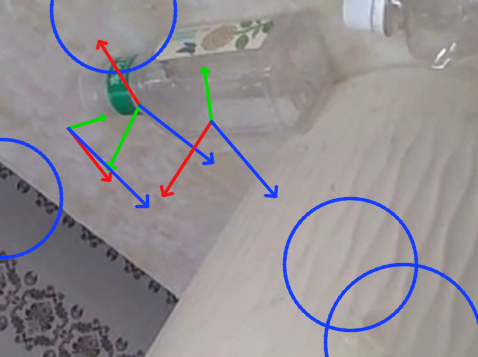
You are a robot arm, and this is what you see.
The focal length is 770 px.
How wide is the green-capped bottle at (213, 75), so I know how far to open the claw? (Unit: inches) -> 2.6
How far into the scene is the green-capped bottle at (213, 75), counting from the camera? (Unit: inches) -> 17.3
